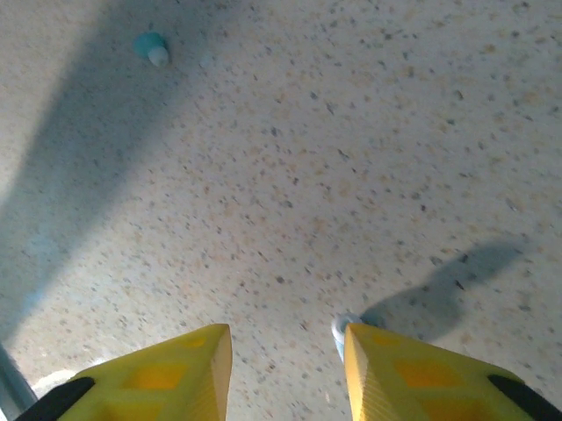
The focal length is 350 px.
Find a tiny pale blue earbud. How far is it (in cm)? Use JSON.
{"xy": [149, 46], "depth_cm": 21.5}
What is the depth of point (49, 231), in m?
0.28
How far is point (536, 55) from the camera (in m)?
0.12
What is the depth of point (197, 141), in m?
0.20
